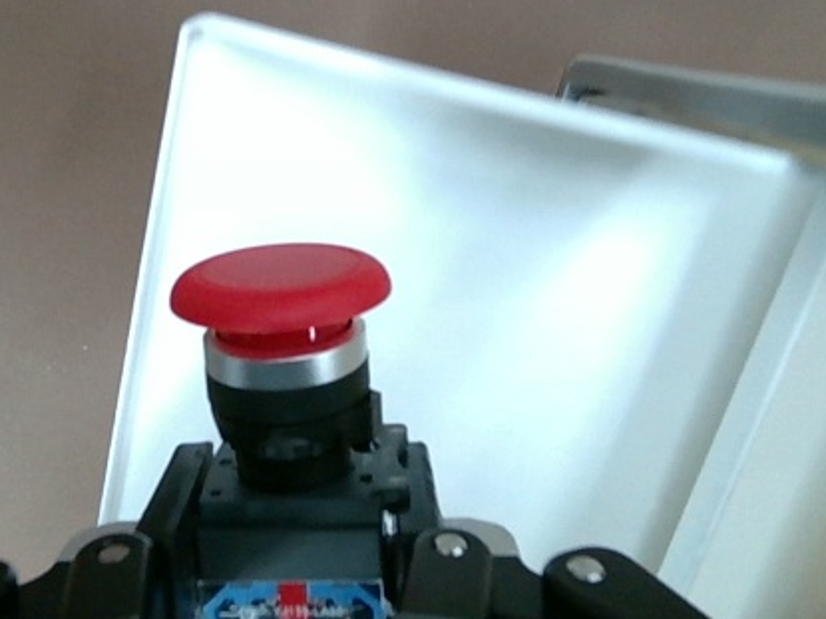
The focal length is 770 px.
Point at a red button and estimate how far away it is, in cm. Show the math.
Pixel: (295, 293)
Edge pixels: (175, 313), (388, 286)
Span in the image = √((388 - 175)² + (313 - 286)²) = 215 px
True span ≈ 3.8 cm
Depth = focal length · true span / span in the image = 770 · 3.8 / 215 = 13.6 cm
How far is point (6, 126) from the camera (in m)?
0.393
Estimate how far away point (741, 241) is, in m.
0.236
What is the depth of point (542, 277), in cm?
24.5
